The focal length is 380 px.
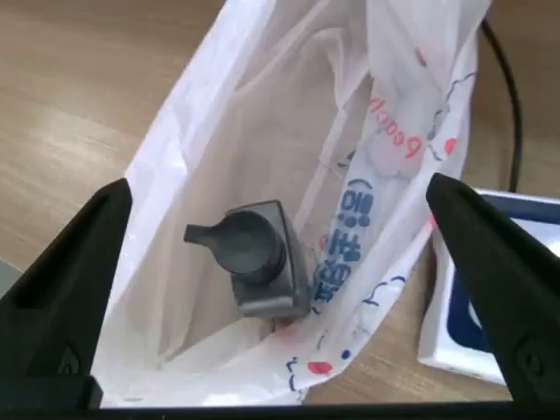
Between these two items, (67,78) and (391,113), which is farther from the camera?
(67,78)

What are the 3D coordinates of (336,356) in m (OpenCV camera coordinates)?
(0.032, 0.084, 0.224)

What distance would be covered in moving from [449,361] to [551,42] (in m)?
0.28

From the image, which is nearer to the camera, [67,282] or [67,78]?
[67,282]

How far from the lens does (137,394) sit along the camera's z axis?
195 millimetres

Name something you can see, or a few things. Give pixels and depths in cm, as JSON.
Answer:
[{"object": "small dark bottle", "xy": [254, 259], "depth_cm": 17.5}, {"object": "shopping bag", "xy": [389, 128], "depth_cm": 31.9}]

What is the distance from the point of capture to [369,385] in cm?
27.2

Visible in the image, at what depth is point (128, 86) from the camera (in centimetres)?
39.8

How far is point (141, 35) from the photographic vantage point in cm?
42.1

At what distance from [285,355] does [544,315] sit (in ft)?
0.55

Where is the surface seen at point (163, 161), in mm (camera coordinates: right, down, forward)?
(-62, -26, 202)

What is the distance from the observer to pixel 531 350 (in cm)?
8.2

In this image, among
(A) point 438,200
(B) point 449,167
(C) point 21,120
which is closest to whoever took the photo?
(A) point 438,200

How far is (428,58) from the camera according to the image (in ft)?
0.93

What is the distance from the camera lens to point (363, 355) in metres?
0.28

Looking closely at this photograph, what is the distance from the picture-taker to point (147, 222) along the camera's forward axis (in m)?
0.20

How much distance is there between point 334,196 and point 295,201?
0.03 m

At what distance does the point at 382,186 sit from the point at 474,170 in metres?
0.07
